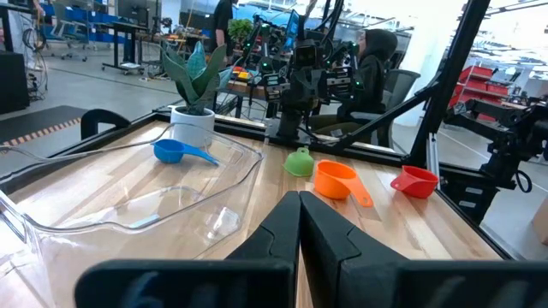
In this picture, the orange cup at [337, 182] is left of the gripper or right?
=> right
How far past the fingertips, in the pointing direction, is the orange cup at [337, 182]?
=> roughly 37.0 centimetres
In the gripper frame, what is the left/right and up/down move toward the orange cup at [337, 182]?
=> right 10.3 centimetres; down 16.5 centimetres
